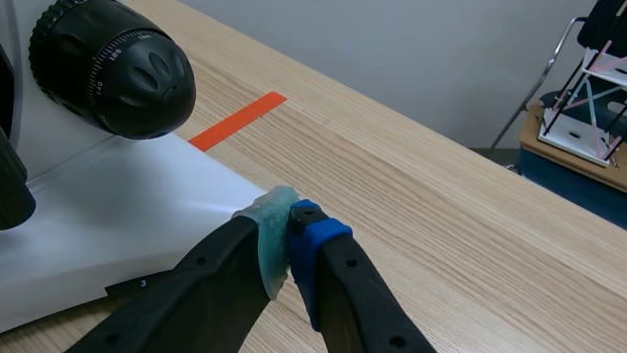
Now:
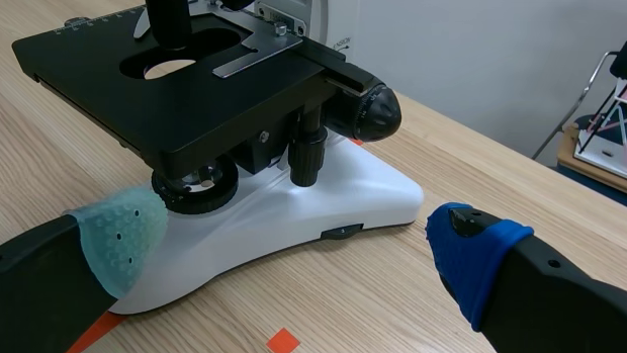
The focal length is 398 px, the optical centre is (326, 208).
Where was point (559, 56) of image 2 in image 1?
[522, 24]
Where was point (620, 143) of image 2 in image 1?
[588, 122]
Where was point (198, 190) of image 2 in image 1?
out of view
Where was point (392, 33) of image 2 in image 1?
[336, 1]
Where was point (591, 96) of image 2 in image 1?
[556, 69]
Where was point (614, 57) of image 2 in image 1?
[581, 23]
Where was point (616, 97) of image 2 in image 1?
[584, 70]
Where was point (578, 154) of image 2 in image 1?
[543, 136]
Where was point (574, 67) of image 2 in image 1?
[539, 37]
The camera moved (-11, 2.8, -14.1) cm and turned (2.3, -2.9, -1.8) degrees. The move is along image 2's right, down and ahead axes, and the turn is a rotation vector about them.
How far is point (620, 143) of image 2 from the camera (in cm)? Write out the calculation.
Same point in image 1: (588, 122)
Lens distortion: small
Without the rotation = (588, 122) rotated by (-2.3, 2.9, 1.8) degrees = (618, 145)
Shift in x = 618 - 620 = -2 px, too small to triangulate
Depth by eye: about 105.3 cm
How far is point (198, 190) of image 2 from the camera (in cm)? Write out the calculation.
Same point in image 1: out of view, so can't triangulate
Depth by eye: about 29.6 cm
